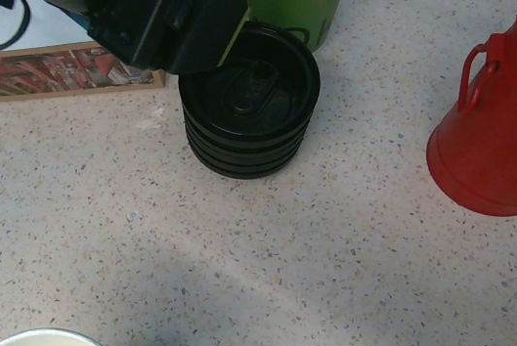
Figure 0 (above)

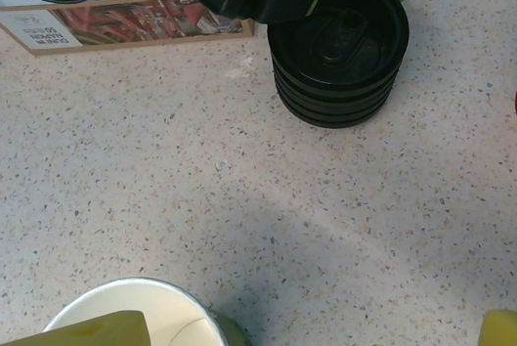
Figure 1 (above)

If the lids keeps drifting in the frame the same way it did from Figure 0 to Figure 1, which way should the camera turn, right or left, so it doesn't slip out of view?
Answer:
right
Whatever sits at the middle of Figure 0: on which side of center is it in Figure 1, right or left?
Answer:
right
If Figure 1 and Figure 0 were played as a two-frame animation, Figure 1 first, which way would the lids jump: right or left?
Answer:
left
